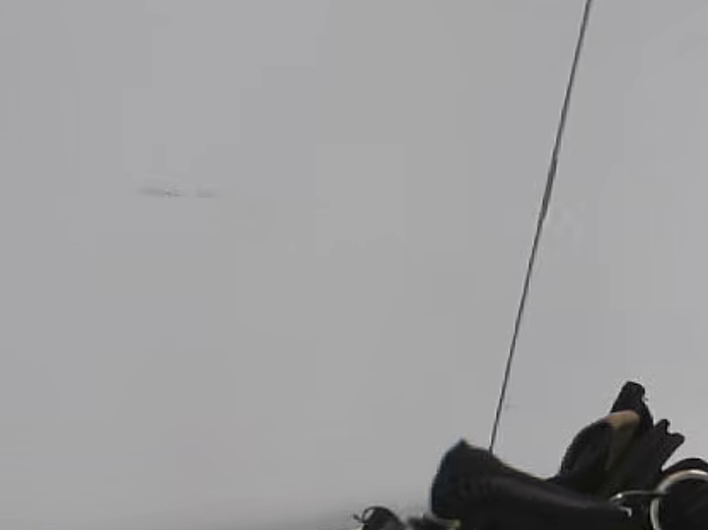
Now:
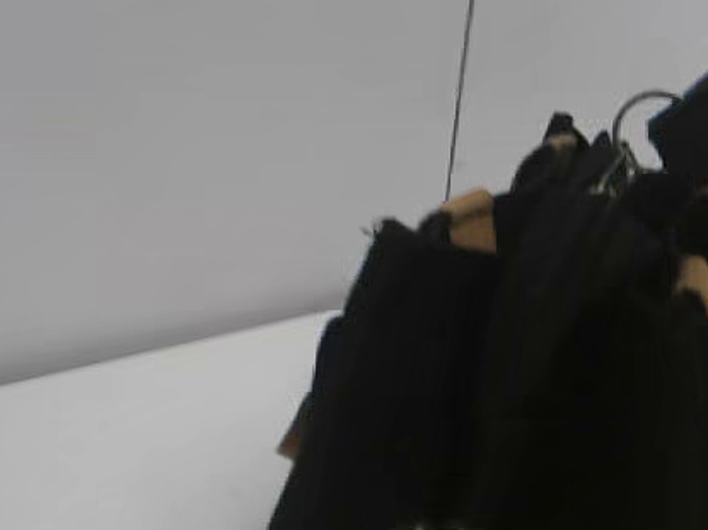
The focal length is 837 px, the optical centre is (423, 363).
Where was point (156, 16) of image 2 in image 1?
[265, 257]
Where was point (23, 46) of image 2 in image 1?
[147, 274]
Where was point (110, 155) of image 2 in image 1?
[202, 370]
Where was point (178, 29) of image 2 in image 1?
[282, 269]
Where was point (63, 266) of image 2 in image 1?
[140, 466]
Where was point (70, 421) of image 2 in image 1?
out of view
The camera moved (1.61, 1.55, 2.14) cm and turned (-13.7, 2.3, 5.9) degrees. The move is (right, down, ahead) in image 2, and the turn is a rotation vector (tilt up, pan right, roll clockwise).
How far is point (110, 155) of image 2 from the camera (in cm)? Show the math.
In image 1: (202, 370)
Lens distortion: small
Without the rotation = (202, 370) rotated by (13.7, -2.3, -5.9) degrees = (151, 191)
Shift in x = 151 - 110 = 41 px
Pixels from centre = 151 - 423 = -272 px
Depth = (focal length × move right - pixels from centre × move ahead) / shift = (837 × 1.61 - (-272) × 2.14) / 41 = (1347.57 - (-582.08)) / 41 = 1929.65 / 41 = 47.1 cm
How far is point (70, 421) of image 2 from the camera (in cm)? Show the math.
In image 1: out of view, so can't triangulate
Depth by eye ≈ 47.0 cm
